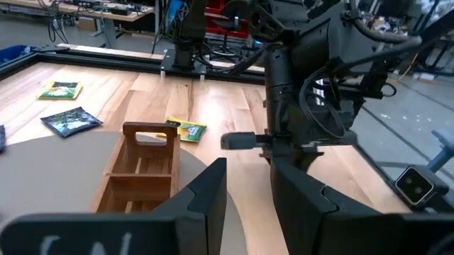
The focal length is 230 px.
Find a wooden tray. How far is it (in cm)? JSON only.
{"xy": [139, 183], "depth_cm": 24.8}
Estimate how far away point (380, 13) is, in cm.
418.9
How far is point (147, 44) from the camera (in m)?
3.34
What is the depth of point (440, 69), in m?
4.47
